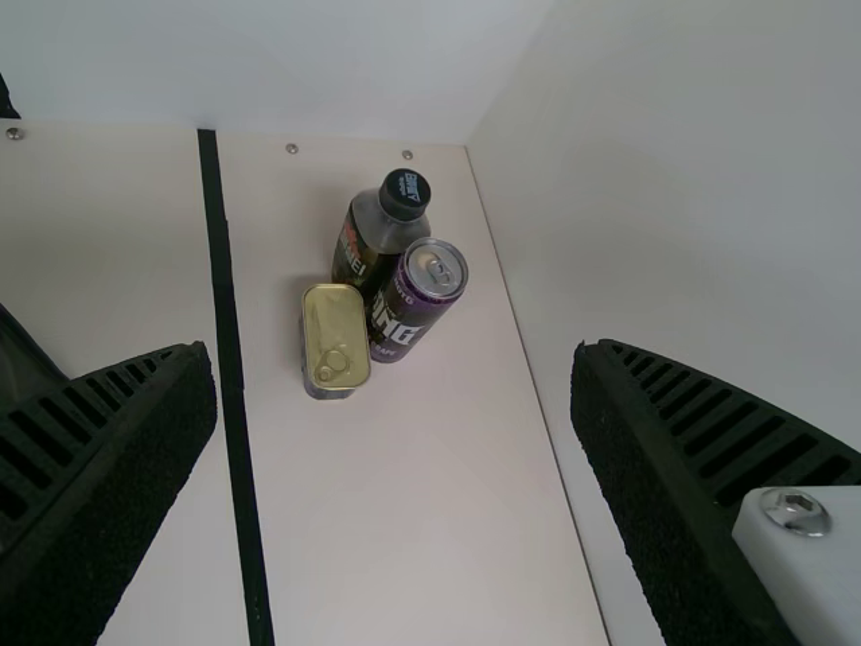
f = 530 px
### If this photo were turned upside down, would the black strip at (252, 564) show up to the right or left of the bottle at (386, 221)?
Right

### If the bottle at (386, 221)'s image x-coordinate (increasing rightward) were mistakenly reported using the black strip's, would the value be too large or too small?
Too small

